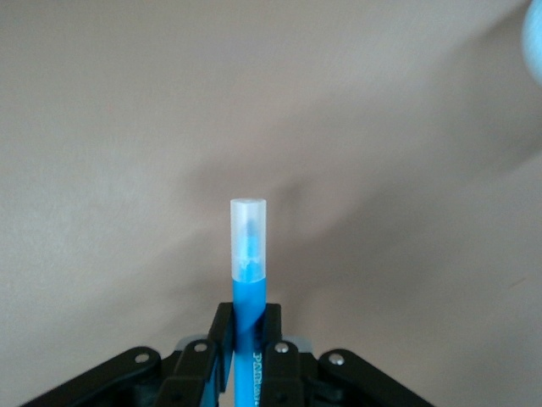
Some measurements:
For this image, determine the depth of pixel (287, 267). Approximately 21.0 centimeters.
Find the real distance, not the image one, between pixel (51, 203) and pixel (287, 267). Roughly 14.6 centimeters in a straight line.
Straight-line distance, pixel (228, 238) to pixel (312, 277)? Straight line: 6.0 centimeters.
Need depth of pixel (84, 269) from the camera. It's 19.6 centimeters away.
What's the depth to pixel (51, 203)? Pixel (51, 203) sits about 19.1 centimeters away.
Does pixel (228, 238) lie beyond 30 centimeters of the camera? no
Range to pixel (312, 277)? Pixel (312, 277) sits about 21.2 centimeters away.
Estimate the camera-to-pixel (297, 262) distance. Roughly 21.0 centimeters.
